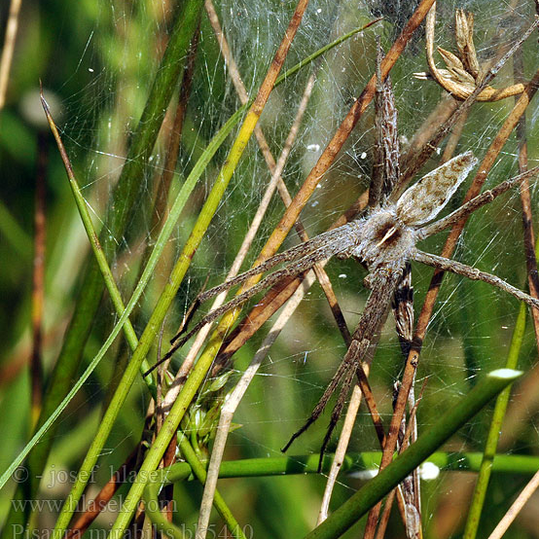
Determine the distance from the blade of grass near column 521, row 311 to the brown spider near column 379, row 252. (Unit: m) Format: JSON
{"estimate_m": 0.014}
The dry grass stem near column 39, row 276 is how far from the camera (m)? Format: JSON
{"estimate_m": 0.075}
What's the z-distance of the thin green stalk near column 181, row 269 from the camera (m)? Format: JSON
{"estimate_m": 0.055}
